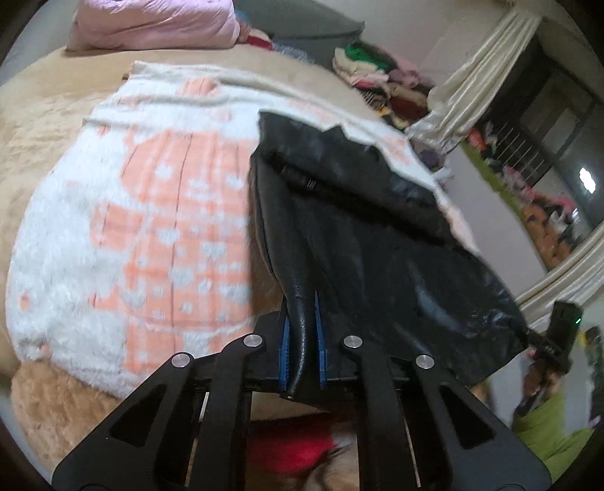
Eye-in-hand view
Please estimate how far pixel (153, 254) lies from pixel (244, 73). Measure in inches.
23.1in

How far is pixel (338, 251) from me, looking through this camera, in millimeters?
270mm

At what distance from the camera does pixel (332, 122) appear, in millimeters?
597mm

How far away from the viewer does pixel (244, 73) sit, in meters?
0.513m

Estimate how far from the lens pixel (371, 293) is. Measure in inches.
10.1in

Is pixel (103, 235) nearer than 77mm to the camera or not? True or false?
False

